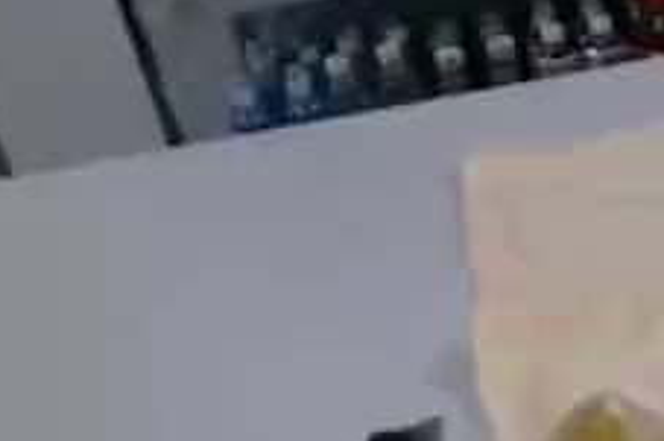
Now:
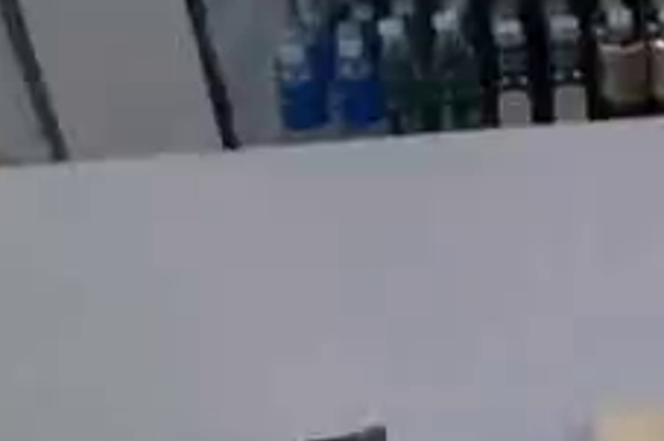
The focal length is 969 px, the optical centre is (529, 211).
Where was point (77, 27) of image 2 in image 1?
[35, 102]
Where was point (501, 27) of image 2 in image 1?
[442, 53]
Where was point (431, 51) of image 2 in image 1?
[377, 81]
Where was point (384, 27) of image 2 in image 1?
[331, 64]
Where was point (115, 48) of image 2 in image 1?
[74, 118]
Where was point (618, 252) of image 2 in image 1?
[524, 183]
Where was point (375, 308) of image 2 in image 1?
[314, 249]
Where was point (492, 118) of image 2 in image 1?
hidden
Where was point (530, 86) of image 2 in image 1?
hidden
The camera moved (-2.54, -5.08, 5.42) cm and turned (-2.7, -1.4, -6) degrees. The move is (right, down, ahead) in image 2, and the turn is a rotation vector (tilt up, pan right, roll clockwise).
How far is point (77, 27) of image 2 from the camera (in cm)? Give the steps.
Same point in image 1: (35, 102)
Lens distortion: small
Corrected for the turn = (35, 102) rotated by (2.7, 1.4, 6) degrees = (77, 7)
Parallax in y = 7 - 27 = -20 px
Pixels from centre = 7 - 211 = -204 px
Depth = (focal length * move down - pixels from centre * move ahead) / parallax = (969 * (-5.08) - (-204) * 5.42) / (-20) = (-4922.52 - (-1105.68)) / (-20) = -3816.84 / (-20) = 190.8 cm
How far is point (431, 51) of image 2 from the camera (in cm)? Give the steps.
Same point in image 1: (377, 81)
Lens distortion: small
Corrected for the turn = (377, 81) rotated by (2.7, 1.4, 6) degrees = (417, 21)
Parallax in y = 21 - 51 = -30 px
Pixels from centre = 21 - 211 = -190 px
Depth = (focal length * move down - pixels from centre * move ahead) / parallax = (969 * (-5.08) - (-190) * 5.42) / (-30) = (-4922.52 - (-1029.8)) / (-30) = -3892.72 / (-30) = 129.8 cm
